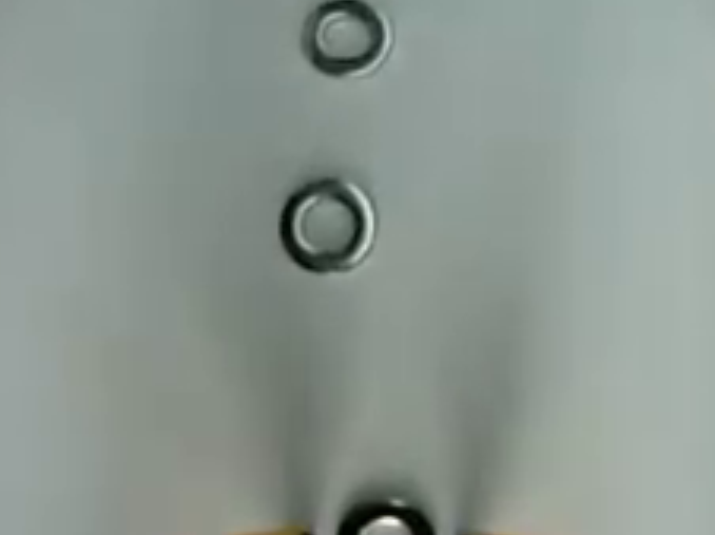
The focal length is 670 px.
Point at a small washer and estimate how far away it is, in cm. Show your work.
Location: (346, 42)
Opposite edges: (305, 37), (390, 37)
Span in the image = 390 - 305 = 85 px
Real span ~ 1.9 cm
Depth = focal length * real span / span in the image = 670 * 1.9 / 85 = 15.0 cm
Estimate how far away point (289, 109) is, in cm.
13.8
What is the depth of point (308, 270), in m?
0.132
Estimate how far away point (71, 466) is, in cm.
12.6
